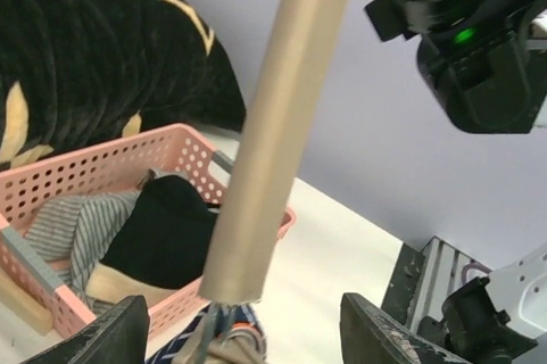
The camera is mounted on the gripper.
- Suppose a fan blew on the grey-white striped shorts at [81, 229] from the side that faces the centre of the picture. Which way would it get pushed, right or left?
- left
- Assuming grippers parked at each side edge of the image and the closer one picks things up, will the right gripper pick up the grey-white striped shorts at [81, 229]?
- no
